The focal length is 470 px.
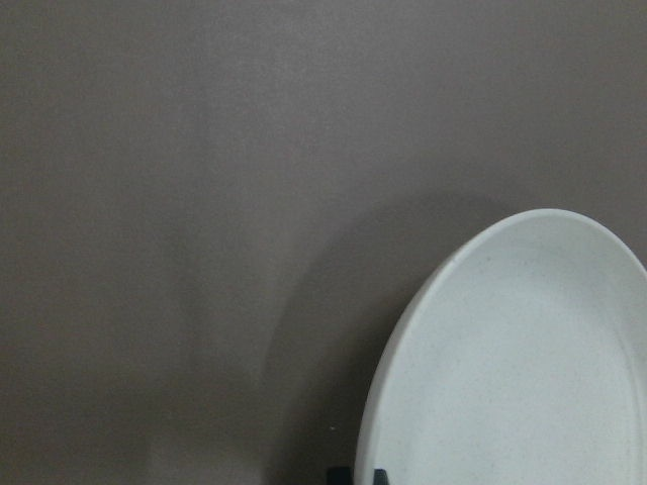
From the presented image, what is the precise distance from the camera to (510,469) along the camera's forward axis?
198mm

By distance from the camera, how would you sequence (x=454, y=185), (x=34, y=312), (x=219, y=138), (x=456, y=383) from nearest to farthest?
(x=34, y=312) < (x=219, y=138) < (x=456, y=383) < (x=454, y=185)

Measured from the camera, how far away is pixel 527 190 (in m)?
0.232

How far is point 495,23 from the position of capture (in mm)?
237

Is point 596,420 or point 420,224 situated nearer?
point 420,224

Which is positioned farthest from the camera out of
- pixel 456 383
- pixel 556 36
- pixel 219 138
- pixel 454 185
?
pixel 556 36

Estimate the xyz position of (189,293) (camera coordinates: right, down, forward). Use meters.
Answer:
(-0.044, 0.016, 0.154)

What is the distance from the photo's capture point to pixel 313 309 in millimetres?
172

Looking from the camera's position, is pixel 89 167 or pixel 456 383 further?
pixel 456 383

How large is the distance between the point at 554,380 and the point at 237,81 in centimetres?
18.8

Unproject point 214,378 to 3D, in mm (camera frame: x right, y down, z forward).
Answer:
(-36, 44, 154)

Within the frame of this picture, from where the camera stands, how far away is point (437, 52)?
0.711 ft

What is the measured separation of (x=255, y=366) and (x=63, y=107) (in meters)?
0.103

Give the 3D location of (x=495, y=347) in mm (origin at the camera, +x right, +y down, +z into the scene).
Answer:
(73, 43, 200)

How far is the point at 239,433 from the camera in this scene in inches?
6.10

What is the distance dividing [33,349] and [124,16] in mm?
110

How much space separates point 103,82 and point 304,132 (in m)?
0.071

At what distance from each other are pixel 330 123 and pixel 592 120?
6.60 inches

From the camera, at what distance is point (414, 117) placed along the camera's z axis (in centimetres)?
20.6

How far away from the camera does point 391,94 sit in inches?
7.94

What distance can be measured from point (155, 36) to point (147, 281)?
8.4 cm

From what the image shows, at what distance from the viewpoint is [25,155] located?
0.139 meters

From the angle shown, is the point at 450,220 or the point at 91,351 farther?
the point at 450,220
